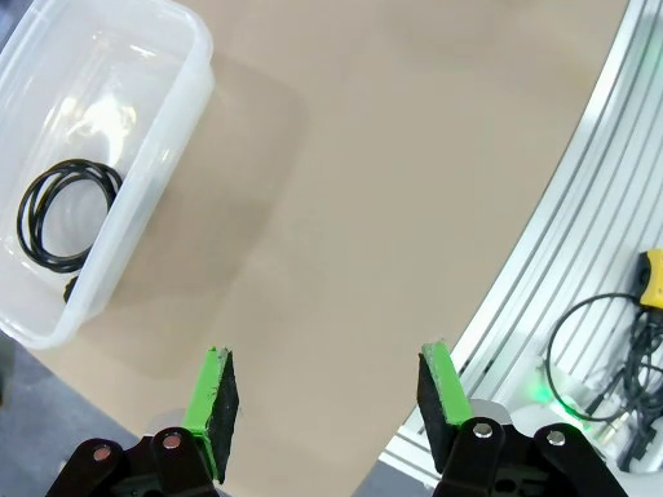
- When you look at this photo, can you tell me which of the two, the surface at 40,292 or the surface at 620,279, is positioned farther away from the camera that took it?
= surface at 620,279
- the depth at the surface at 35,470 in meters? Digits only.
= 1.365
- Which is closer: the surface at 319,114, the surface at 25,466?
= surface at 319,114
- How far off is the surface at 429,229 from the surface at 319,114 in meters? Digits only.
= 0.161
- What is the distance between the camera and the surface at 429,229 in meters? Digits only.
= 0.463
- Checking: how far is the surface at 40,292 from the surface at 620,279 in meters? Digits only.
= 0.764
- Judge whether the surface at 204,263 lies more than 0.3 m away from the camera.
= yes
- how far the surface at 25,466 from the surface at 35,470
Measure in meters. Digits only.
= 0.052
